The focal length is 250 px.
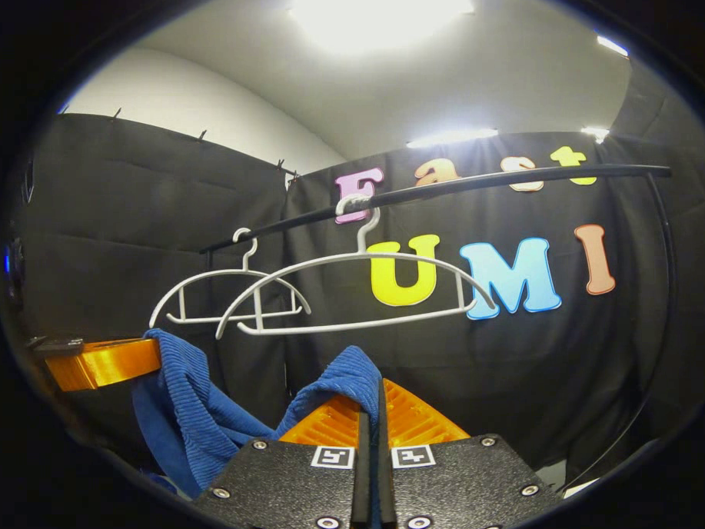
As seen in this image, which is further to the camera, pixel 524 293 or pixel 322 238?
pixel 322 238

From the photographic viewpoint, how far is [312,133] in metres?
2.594

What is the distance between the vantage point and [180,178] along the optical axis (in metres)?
0.829

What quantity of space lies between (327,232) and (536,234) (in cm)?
94.6

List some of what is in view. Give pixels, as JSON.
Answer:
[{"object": "blue cloth", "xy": [187, 416]}]

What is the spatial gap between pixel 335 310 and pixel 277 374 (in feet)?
1.595

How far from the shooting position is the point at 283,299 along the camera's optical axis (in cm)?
122.5

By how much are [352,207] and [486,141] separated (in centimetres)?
110.0

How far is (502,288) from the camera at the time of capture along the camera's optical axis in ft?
2.435

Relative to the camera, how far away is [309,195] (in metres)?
1.347

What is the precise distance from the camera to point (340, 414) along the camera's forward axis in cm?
9.4

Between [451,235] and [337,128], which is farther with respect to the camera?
[337,128]

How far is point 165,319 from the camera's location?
0.683 m

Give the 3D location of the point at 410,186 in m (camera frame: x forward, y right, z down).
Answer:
(1.076, 0.267, -0.414)

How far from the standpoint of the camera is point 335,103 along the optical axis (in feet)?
6.883

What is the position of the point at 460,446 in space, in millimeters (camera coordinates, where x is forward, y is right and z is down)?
(55, 35, 70)

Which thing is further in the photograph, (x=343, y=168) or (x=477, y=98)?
(x=477, y=98)
